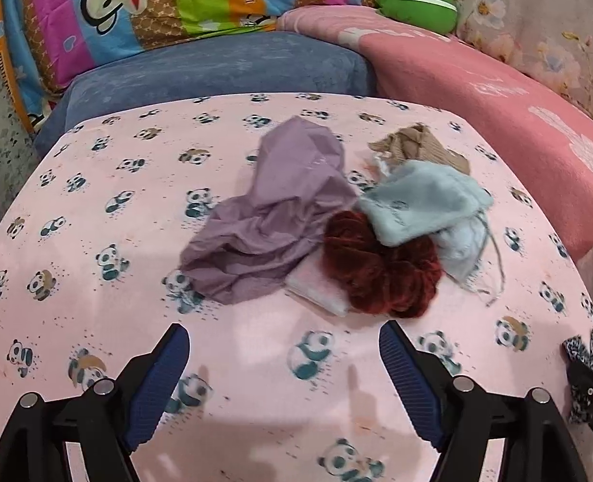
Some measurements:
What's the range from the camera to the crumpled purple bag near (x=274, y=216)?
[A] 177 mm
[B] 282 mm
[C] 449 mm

A

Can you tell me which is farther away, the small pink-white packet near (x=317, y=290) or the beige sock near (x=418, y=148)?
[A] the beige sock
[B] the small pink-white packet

A

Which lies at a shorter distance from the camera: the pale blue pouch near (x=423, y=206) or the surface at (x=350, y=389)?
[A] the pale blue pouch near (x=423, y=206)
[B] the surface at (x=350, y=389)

B

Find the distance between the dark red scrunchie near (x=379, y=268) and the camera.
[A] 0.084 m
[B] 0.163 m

B

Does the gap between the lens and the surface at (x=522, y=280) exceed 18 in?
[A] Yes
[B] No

B

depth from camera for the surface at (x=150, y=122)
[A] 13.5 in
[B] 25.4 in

A

